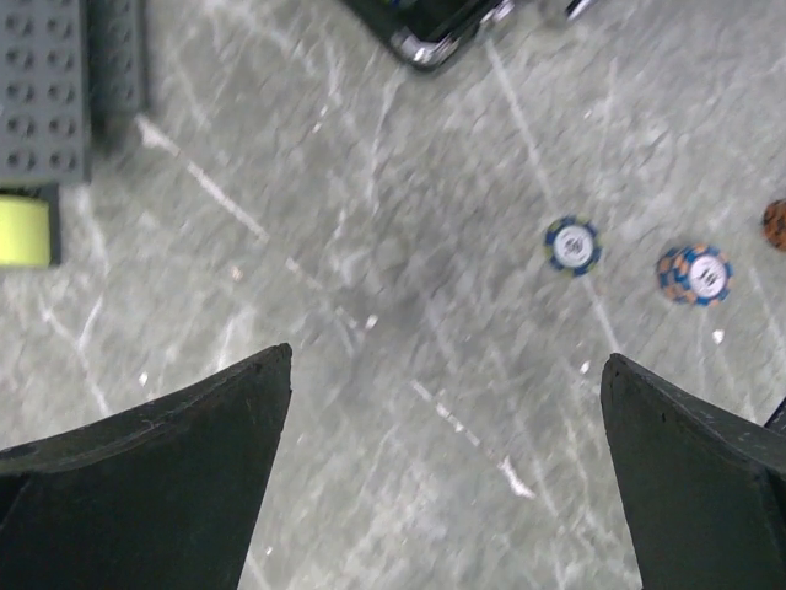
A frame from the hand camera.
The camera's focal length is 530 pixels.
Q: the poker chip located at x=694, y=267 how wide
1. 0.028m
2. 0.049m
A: 2. 0.049m
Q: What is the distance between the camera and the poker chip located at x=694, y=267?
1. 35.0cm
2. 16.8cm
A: 1. 35.0cm
